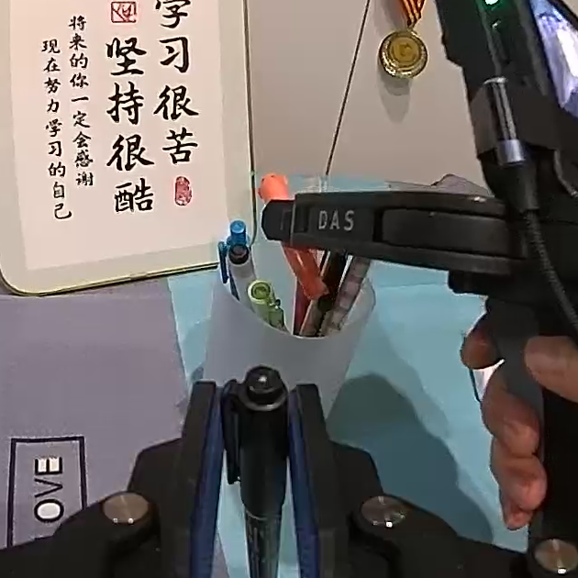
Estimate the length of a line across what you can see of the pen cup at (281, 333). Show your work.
Real size ≈ 6.9 cm
Endpoints: (209, 321), (356, 347)
Apparent size = √((356 − 209)² + (347 − 321)²) = 149 px
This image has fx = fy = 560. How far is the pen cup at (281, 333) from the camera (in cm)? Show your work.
Distance from the camera = focal length × real size / apparent size = 560 × 6.9 / 149 = 25.9 cm
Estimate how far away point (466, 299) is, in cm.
44.7
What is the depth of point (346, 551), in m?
0.074
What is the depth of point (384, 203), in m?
0.150
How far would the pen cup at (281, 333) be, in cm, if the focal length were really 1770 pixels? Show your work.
Distance from the camera = focal length × real size / apparent size = 1770 × 6.9 / 149 = 82.0 cm
